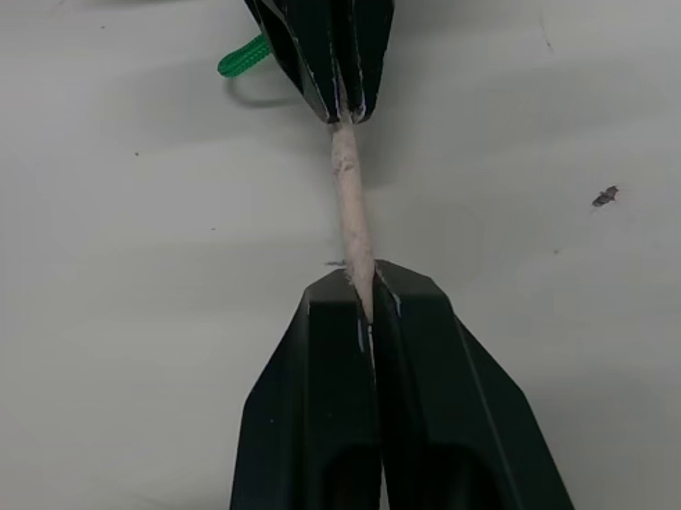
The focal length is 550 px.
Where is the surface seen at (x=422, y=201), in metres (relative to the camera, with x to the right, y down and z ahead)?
(0.019, -0.012, 0.125)

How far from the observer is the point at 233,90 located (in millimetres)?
139

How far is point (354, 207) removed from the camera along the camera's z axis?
4.25 inches

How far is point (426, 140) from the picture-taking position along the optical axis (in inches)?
5.20

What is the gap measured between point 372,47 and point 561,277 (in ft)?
0.207

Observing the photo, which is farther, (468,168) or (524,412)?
(468,168)

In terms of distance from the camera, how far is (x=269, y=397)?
6.7 centimetres

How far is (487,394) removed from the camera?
66 millimetres

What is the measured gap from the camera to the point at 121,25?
14.9 cm

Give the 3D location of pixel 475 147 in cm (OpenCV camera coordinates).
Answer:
(3.2, -2.6, 13.2)

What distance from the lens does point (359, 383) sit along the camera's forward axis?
0.208 ft

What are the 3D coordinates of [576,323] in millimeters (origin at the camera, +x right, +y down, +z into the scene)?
(49, 14, 115)

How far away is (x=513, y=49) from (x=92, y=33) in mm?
116

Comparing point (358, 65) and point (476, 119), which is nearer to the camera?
point (358, 65)

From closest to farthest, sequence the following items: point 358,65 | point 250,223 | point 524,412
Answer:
1. point 524,412
2. point 358,65
3. point 250,223

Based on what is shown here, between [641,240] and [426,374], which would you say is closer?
[426,374]

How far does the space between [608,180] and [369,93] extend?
0.067 metres

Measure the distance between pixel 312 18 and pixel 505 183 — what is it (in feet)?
0.200

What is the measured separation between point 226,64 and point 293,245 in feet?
0.162

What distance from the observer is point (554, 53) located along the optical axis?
14.5 cm

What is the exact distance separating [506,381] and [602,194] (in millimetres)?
78

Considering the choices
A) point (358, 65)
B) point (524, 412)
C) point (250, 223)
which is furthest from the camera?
point (250, 223)

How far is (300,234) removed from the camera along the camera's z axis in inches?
4.76
